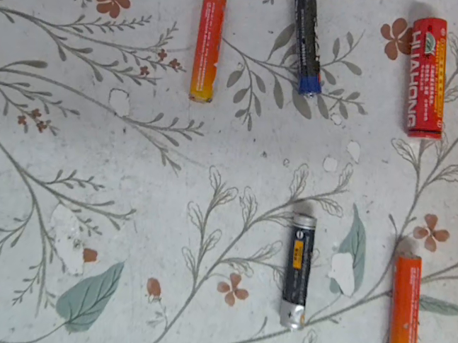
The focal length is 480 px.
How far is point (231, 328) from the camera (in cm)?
19.8
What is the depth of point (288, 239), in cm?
20.3
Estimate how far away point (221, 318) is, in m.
0.199
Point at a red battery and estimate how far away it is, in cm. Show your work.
Location: (432, 28)
Opposite edges: (423, 137), (430, 18)
Apparent span = √((430 - 423)² + (137 - 18)²) = 119 px
Physical span ≈ 4.8 cm
Depth = focal length · physical span / apparent span = 480 · 4.8 / 119 = 19.4 cm
